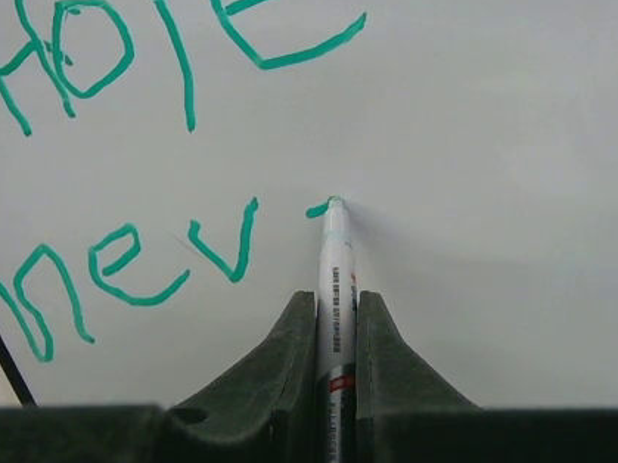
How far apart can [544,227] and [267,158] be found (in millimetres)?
91

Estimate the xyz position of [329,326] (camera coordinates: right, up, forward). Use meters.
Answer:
(0.005, -0.021, 0.126)

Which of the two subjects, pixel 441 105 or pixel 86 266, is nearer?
pixel 441 105

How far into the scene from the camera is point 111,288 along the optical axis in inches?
8.37

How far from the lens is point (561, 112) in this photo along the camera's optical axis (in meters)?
0.166

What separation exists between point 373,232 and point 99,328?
0.354 ft

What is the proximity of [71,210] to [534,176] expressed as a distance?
6.04 inches

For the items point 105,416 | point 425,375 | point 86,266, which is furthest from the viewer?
point 86,266

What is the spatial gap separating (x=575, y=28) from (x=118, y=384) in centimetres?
19.9

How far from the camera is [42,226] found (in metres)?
0.209

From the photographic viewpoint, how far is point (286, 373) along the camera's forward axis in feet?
0.319

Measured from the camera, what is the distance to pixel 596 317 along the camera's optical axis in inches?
7.40

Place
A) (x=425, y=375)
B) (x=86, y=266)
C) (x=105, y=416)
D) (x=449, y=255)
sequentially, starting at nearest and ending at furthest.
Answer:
(x=105, y=416)
(x=425, y=375)
(x=449, y=255)
(x=86, y=266)

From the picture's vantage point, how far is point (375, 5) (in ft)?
0.541

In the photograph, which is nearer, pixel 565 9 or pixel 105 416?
pixel 105 416

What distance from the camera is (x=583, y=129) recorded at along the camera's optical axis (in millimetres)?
166

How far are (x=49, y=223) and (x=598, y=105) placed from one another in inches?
7.21

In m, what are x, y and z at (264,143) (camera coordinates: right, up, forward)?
(-0.014, 0.028, 0.184)

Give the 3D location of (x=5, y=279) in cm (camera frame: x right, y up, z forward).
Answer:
(-10.9, -1.7, 21.8)

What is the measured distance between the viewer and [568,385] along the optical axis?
0.199 m

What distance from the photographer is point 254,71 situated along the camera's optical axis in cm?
17.7

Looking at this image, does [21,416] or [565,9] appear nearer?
[21,416]
